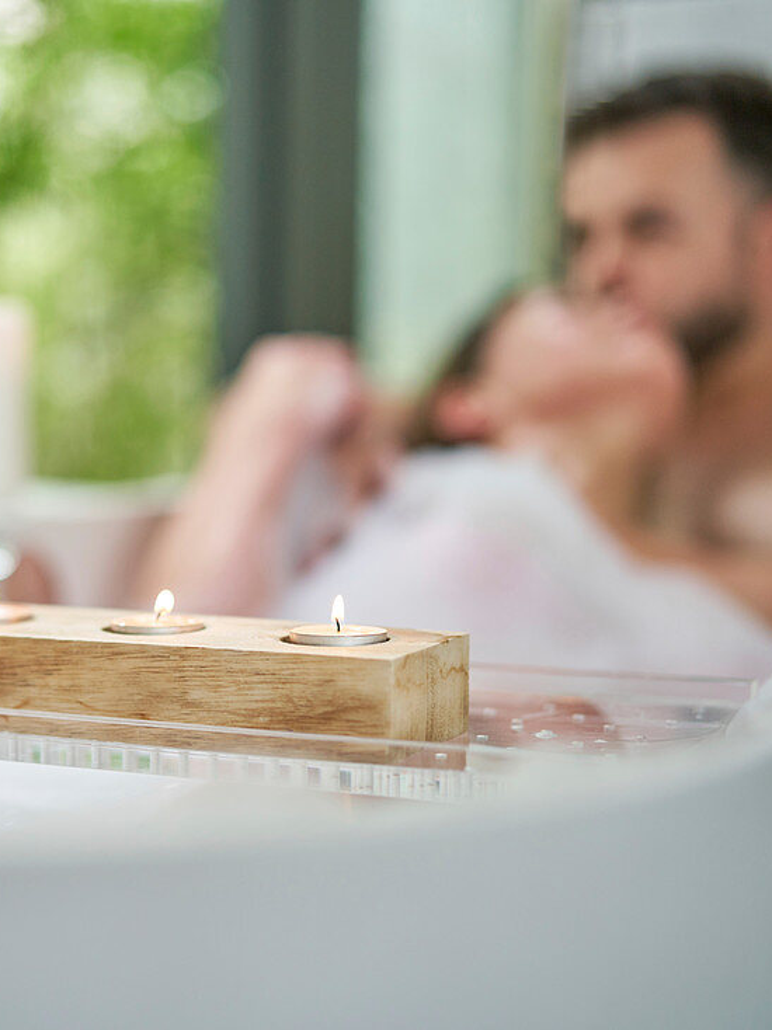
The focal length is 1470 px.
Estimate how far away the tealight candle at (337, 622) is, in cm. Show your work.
Edges: (281, 637), (390, 637)
Actual size ~ 3.7 cm
Size in the image = 390 - 281 = 109 px
Depth = focal length * actual size / size in the image = 1470 * 3.7 / 109 = 49.9 cm
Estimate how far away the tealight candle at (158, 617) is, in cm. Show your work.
Edges: (104, 629), (204, 624)
Actual size ~ 3.6 cm
Size in the image = sqrt((204 - 104)**2 + (629 - 624)**2) = 100 px
Depth = focal length * actual size / size in the image = 1470 * 3.6 / 100 = 52.9 cm
